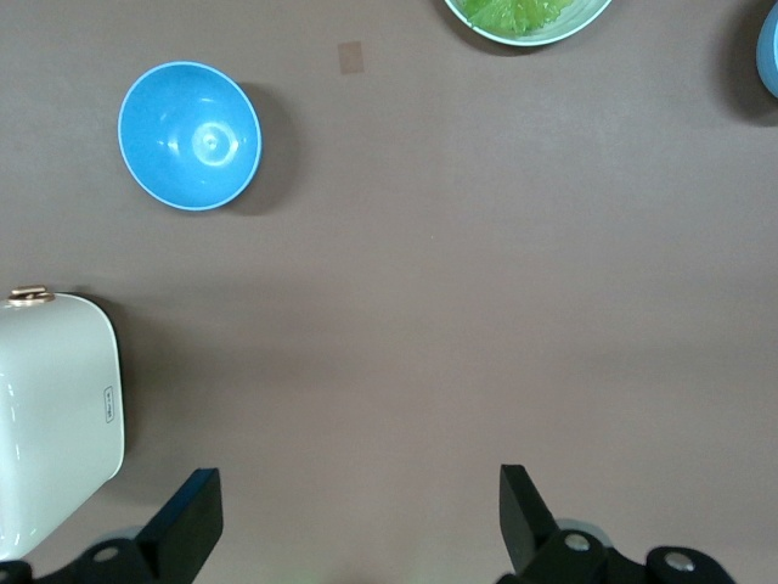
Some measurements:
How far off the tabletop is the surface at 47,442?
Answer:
roughly 4.8 inches
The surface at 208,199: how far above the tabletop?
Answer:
roughly 1.4 inches
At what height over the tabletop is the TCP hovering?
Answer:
roughly 14.4 inches
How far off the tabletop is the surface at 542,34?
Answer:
roughly 0.7 inches
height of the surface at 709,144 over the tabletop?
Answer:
roughly 0.0 inches
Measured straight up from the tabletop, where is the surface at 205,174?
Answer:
roughly 0.6 inches
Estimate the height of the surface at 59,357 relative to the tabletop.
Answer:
roughly 3.6 inches
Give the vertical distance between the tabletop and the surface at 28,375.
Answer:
roughly 5.1 inches
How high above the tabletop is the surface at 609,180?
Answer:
roughly 0.0 inches
